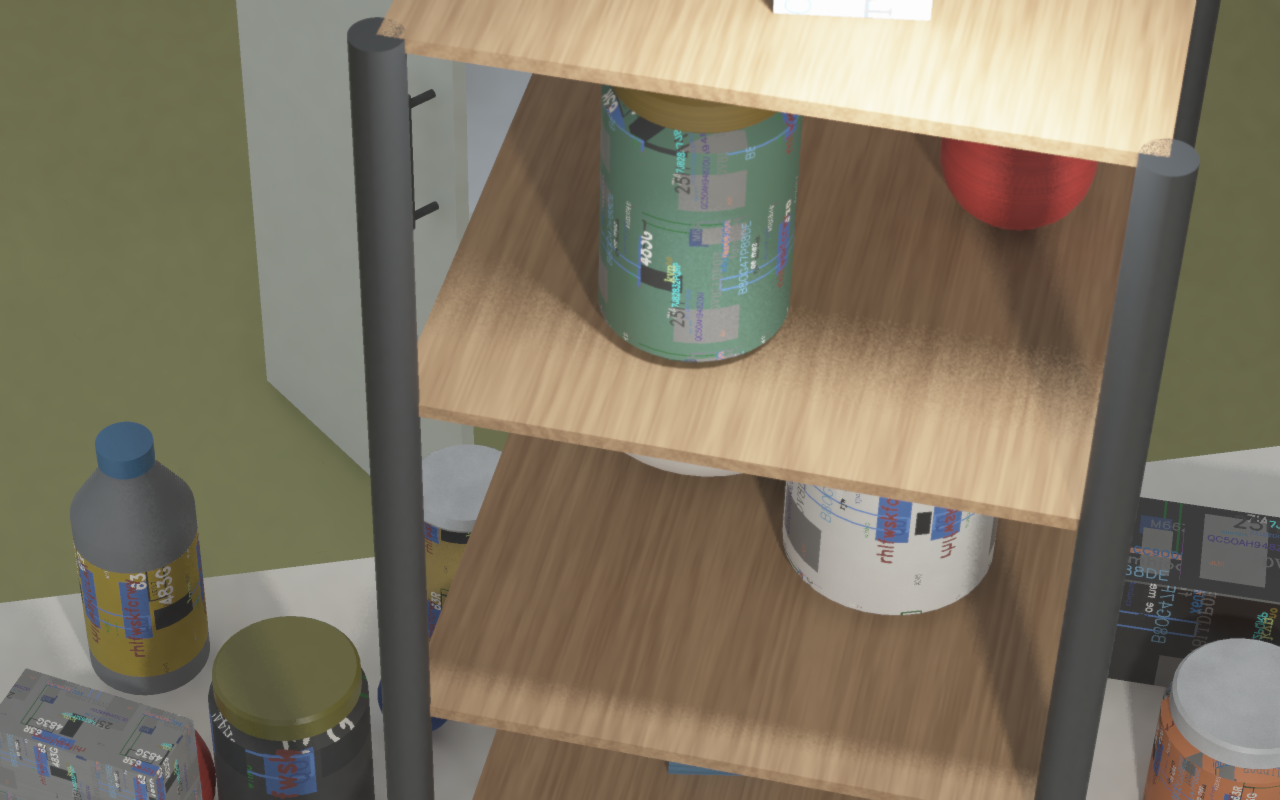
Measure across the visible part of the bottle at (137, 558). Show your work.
Actual span ≈ 6.4 cm
Opposite edges: (77, 565), (199, 551)
Span in the image = sqrt((199 - 77)^2 + (565 - 551)^2) = 123 px
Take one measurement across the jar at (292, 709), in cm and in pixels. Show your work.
Actual span ≈ 7.9 cm
Opposite edges: (209, 714), (369, 705)
Span in the image = sqrt((369 - 209)^2 + (714 - 705)^2) = 160 px
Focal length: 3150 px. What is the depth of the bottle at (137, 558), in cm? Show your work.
Distance = focal length * actual span / span in the image = 3150 * 6.4 / 123 = 163.9 cm
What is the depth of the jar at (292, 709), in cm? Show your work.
Distance = focal length * actual span / span in the image = 3150 * 7.9 / 160 = 155.5 cm
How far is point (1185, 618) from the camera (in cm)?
169.9
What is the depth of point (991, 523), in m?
1.300
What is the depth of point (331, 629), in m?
1.582
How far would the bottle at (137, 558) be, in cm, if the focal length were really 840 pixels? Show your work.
Distance = focal length * actual span / span in the image = 840 * 6.4 / 123 = 43.7 cm
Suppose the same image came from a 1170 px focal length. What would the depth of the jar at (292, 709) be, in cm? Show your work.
Distance = focal length * actual span / span in the image = 1170 * 7.9 / 160 = 57.8 cm
